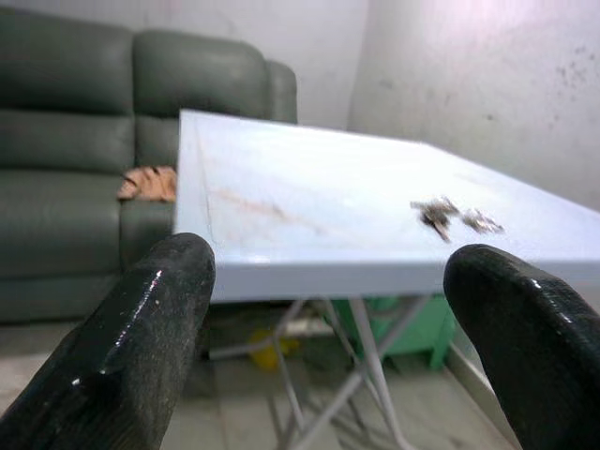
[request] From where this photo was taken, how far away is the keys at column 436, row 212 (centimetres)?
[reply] 53 centimetres
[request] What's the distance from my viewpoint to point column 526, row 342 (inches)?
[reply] 3 inches
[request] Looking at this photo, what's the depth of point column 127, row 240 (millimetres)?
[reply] 1029 millimetres
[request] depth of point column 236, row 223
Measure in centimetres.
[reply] 41 centimetres
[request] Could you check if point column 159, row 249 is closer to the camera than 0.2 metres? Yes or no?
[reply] Yes
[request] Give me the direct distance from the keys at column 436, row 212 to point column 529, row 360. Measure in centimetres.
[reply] 49 centimetres
